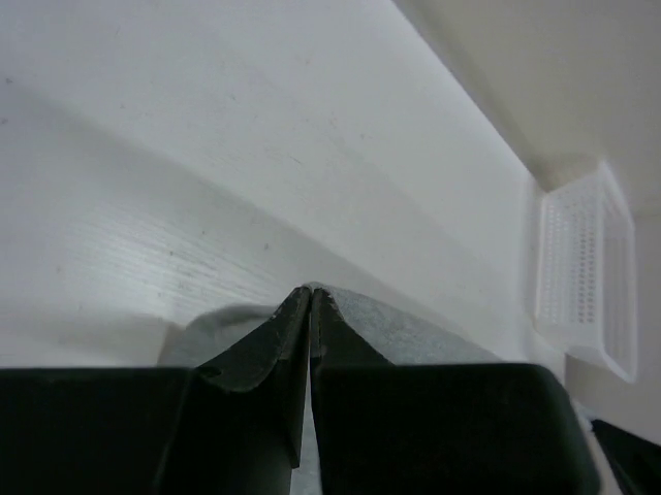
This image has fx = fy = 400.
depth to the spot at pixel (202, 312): 28.9 centimetres
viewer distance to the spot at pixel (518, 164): 69.5 centimetres
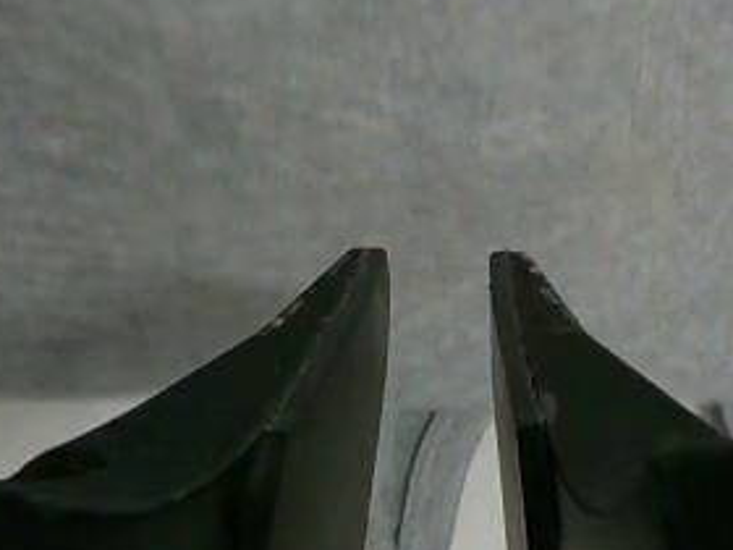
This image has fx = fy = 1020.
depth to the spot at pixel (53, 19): 16.7 centimetres
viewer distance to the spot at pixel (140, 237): 18.0 centimetres
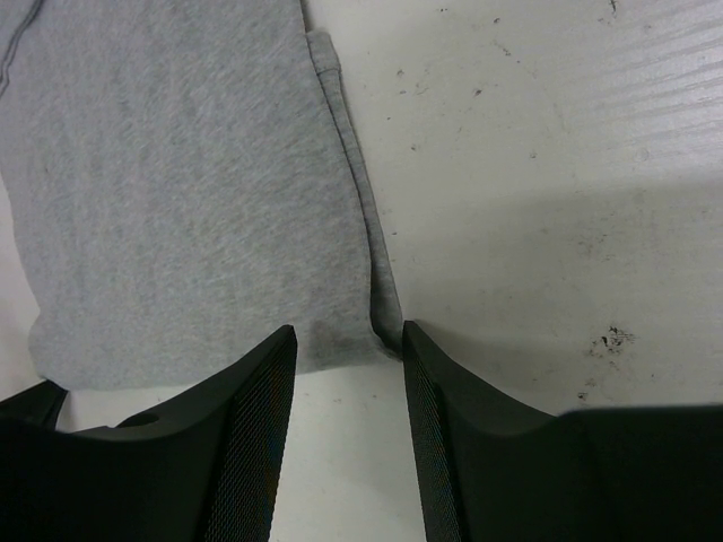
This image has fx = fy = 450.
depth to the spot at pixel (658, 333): 10.6 centimetres
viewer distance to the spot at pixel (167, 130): 21.6 centimetres
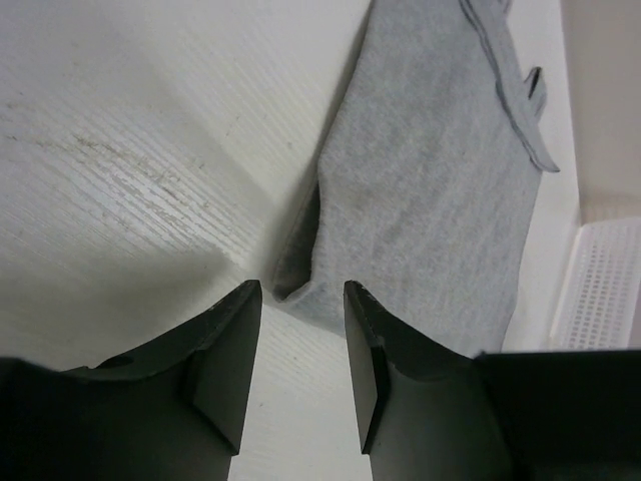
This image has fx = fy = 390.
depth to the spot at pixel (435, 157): 27.9 centimetres
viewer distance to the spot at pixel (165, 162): 13.5 centimetres
